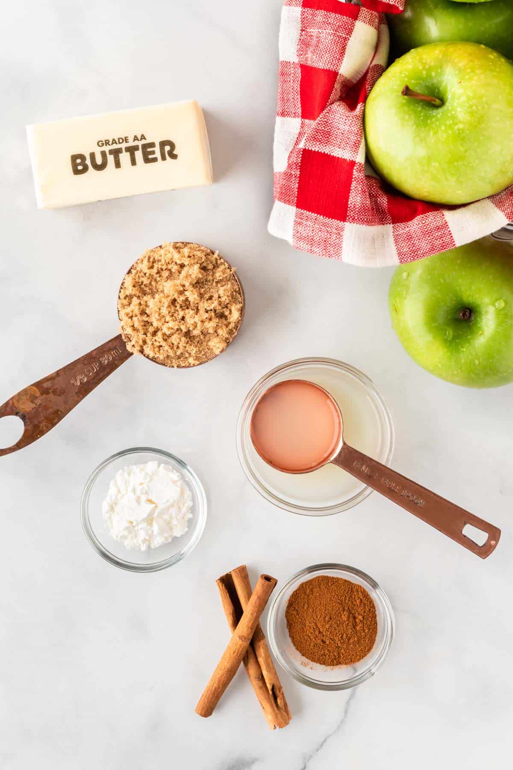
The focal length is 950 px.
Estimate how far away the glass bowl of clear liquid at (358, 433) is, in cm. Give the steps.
Edges: (315, 357), (315, 516)
Real size ~ 7.6 cm
Apparent size = 516 - 357 = 159 px
Distance = focal length * real size / apparent size = 950 * 7.6 / 159 = 45.4 cm
